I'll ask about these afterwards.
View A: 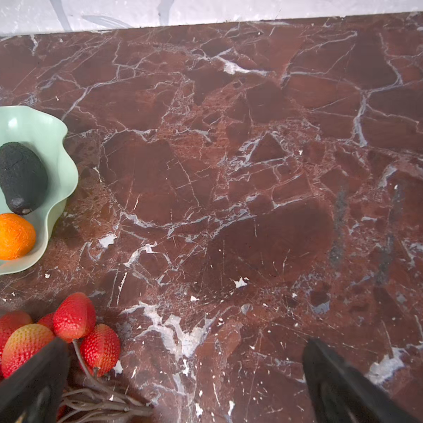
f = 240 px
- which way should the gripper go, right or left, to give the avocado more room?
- right
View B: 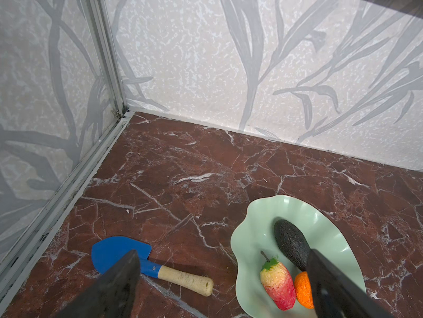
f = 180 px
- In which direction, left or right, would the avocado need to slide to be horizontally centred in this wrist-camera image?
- left
